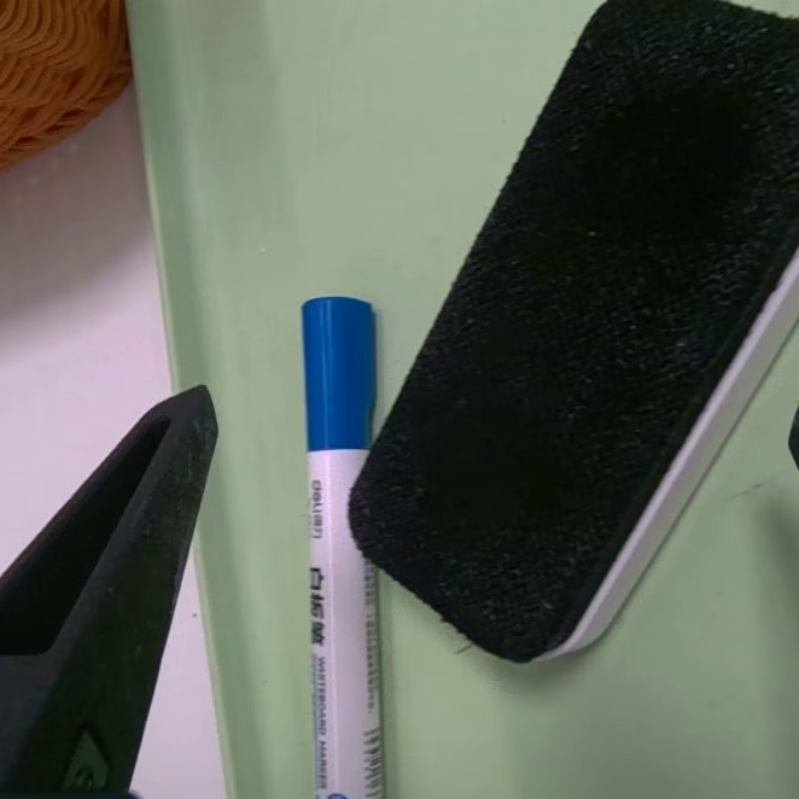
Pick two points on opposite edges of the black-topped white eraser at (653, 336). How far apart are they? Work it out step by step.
Physical span ≈ 6.1 cm
Edges: (474, 245), (757, 389)
Span in pixels = √((757 − 474)² + (389 − 245)²) = 318 px
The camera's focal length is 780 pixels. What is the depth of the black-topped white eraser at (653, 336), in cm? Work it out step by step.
Depth = focal length × physical span ÷ span in pixels = 780 × 6.1 ÷ 318 = 15.0 cm
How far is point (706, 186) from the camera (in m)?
0.132
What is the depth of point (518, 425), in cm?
14.5
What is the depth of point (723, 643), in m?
0.157
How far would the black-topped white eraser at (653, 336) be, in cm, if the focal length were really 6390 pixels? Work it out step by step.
Depth = focal length × physical span ÷ span in pixels = 6390 × 6.1 ÷ 318 = 122.6 cm
